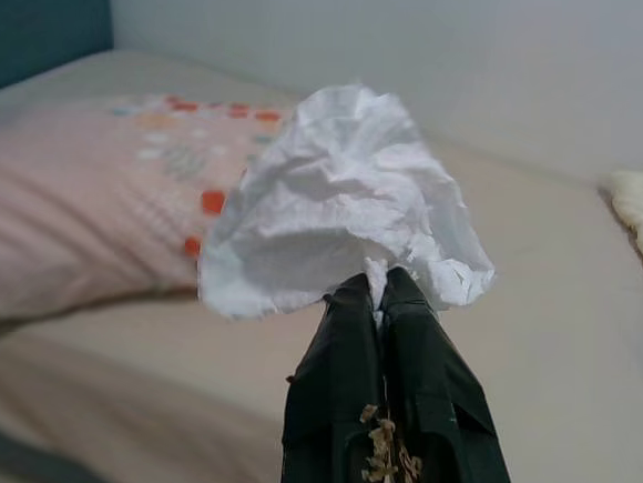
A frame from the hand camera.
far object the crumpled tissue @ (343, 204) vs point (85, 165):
Point (85, 165).
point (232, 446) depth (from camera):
19 inches.
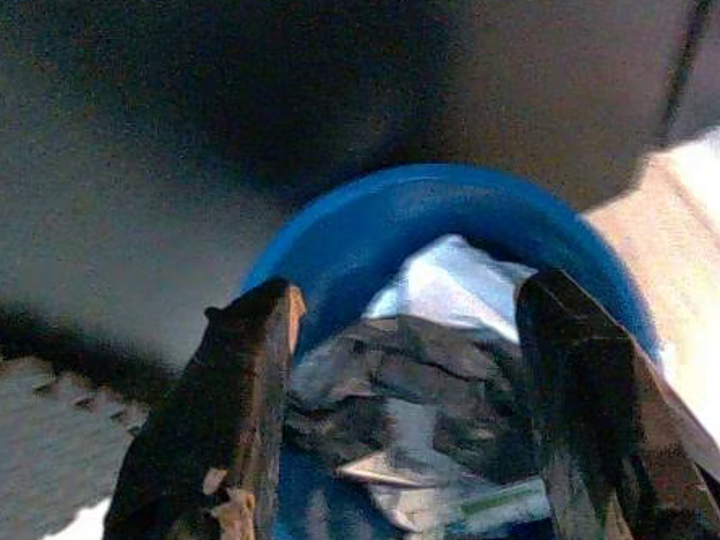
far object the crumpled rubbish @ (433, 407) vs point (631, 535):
The crumpled rubbish @ (433, 407).
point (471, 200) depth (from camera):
18 inches.
